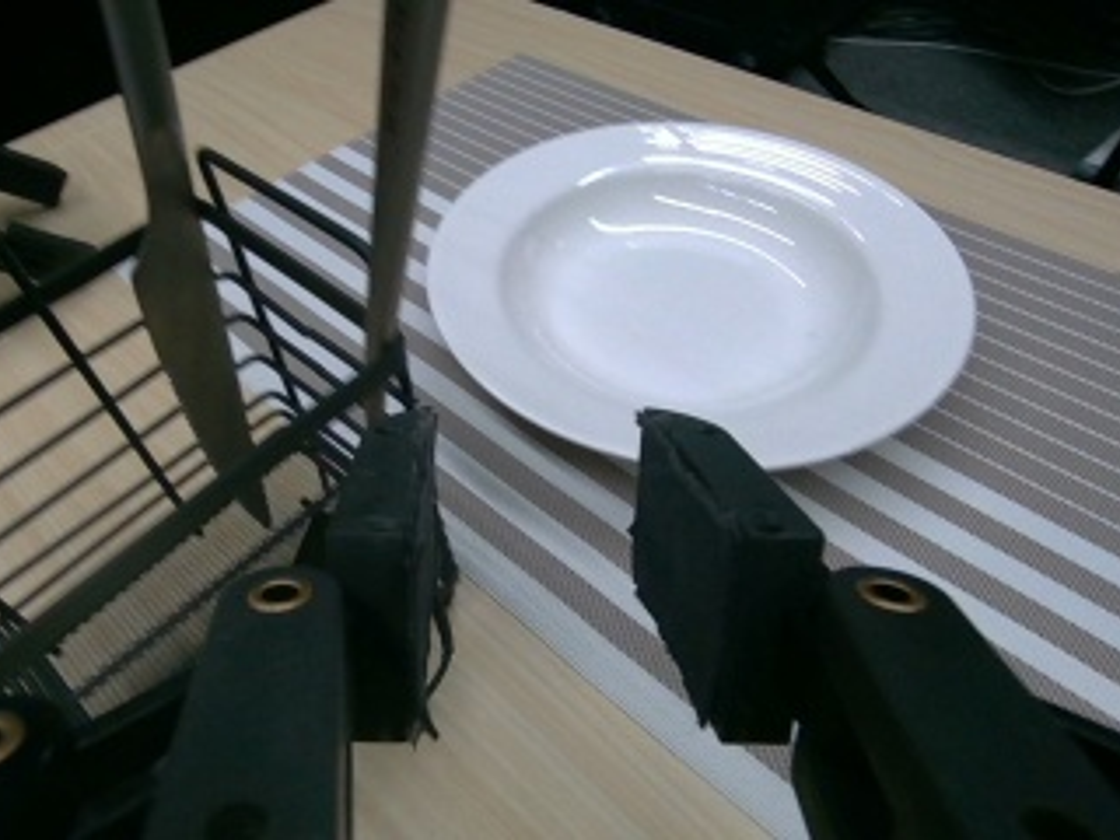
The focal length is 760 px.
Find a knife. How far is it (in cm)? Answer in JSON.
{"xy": [169, 274], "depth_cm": 18.7}
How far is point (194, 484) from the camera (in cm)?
29.3
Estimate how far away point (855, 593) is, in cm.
6.7
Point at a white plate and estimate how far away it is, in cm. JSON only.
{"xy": [687, 271], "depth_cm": 34.4}
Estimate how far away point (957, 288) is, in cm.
28.6
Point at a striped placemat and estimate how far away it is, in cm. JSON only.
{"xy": [1030, 498], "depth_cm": 26.5}
